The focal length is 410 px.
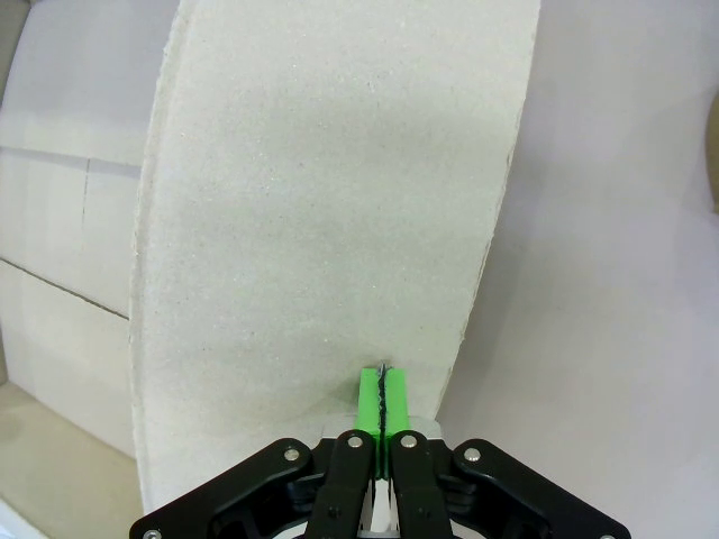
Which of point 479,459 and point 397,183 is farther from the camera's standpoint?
point 397,183

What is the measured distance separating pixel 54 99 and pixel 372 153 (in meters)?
0.25

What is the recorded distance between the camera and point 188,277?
0.380ft

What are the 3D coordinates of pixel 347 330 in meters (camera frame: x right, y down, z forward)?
(-0.004, 0.016, 0.129)

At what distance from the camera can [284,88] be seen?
0.343 feet

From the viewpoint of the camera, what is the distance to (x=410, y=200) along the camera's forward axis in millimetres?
119

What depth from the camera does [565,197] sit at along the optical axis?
0.587ft

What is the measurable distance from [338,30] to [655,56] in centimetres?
17.8

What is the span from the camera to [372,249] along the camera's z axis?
12.2 cm

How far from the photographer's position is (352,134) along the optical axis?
0.364 ft

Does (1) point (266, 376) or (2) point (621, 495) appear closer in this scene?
(1) point (266, 376)

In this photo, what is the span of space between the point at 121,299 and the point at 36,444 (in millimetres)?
160

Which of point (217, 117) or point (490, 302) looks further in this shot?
point (490, 302)

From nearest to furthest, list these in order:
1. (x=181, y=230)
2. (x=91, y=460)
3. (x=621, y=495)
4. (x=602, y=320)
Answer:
(x=181, y=230) < (x=602, y=320) < (x=621, y=495) < (x=91, y=460)

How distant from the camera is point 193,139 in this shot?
0.343 feet

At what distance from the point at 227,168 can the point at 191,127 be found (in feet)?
0.05

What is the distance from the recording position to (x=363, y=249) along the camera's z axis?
122 mm

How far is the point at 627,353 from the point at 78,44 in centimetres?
39.7

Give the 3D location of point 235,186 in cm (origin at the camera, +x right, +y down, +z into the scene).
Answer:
(-3.6, -2.7, 11.0)

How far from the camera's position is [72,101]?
205 millimetres

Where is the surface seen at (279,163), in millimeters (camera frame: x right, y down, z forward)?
(-23, -33, 111)

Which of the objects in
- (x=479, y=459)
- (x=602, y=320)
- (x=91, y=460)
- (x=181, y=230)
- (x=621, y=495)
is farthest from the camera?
(x=91, y=460)
